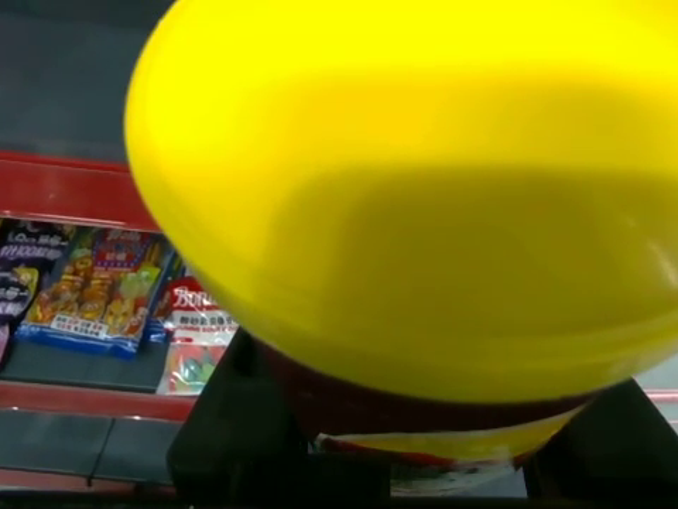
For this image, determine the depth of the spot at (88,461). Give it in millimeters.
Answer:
about 925 mm
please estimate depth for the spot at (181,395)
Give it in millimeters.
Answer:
about 610 mm
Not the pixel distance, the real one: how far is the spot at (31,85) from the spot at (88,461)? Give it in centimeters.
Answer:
about 84.0 cm
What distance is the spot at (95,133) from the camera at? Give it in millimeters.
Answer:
about 290 mm
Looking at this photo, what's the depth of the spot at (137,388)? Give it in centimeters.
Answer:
about 61.7 cm
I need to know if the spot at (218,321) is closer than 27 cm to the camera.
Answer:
no
